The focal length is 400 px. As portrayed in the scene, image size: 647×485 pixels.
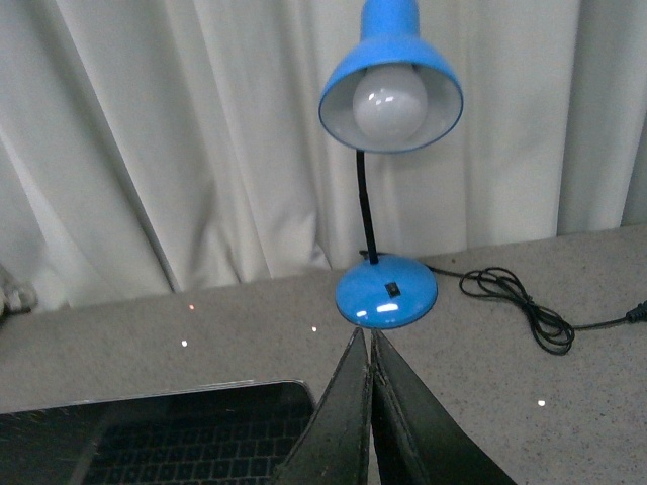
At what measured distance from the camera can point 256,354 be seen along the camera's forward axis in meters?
0.519

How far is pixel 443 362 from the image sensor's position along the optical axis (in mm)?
450

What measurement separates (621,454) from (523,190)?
1.114ft

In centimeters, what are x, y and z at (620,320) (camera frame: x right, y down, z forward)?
(32.1, 8.0, 43.3)

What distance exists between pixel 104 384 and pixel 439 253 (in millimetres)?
505

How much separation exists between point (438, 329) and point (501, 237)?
0.684 ft

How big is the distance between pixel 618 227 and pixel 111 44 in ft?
2.339

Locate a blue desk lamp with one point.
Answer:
(388, 100)

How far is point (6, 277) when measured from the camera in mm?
727

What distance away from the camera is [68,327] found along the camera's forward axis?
657 mm

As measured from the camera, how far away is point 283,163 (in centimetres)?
53.1

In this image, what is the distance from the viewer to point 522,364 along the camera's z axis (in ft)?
1.399

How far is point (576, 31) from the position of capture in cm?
44.2

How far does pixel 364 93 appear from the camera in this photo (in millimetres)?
318

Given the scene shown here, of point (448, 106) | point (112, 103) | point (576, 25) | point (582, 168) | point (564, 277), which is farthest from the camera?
point (582, 168)

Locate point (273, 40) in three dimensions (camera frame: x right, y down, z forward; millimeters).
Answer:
(-59, -240, 463)

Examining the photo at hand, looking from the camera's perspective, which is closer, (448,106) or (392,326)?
(448,106)

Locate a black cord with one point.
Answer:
(528, 305)

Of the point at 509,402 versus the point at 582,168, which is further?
the point at 582,168
